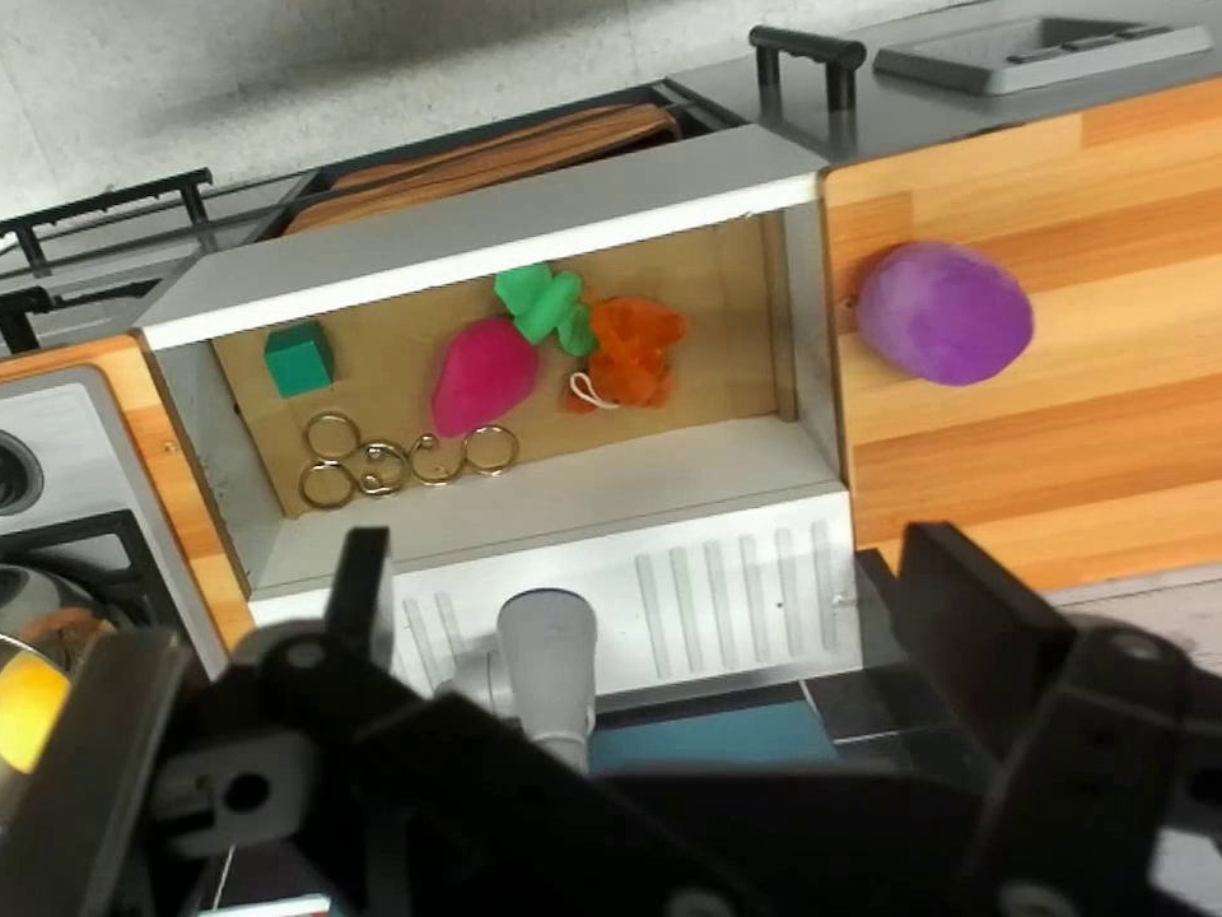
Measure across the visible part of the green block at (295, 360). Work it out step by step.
True size ≈ 3.7 cm
Endpoints: (267, 369), (329, 350)
Apparent size = sqrt((329 - 267)^2 + (369 - 350)^2) = 65 px
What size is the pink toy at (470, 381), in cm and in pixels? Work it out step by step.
True size ≈ 6.8 cm
Endpoints: (432, 412), (525, 339)
Apparent size = sqrt((525 - 432)^2 + (412 - 339)^2) = 118 px
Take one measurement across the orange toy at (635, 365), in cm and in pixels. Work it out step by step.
True size ≈ 5.9 cm
Endpoints: (633, 405), (640, 298)
Apparent size = sqrt((640 - 633)^2 + (405 - 298)^2) = 107 px
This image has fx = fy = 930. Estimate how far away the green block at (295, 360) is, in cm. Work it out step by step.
Distance = focal length * true size / apparent size = 930 * 3.7 / 65 = 52.9 cm
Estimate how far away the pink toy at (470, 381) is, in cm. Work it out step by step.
Distance = focal length * true size / apparent size = 930 * 6.8 / 118 = 53.6 cm
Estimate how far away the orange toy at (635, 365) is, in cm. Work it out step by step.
Distance = focal length * true size / apparent size = 930 * 5.9 / 107 = 51.3 cm
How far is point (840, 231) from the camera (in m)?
0.418
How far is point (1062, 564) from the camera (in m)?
0.490
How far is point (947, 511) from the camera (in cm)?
47.7
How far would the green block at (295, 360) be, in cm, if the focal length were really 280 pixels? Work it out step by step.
Distance = focal length * true size / apparent size = 280 * 3.7 / 65 = 15.9 cm
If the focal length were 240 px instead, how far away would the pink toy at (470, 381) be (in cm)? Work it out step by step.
Distance = focal length * true size / apparent size = 240 * 6.8 / 118 = 13.8 cm
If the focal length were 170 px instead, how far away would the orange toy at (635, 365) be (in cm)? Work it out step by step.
Distance = focal length * true size / apparent size = 170 * 5.9 / 107 = 9.4 cm
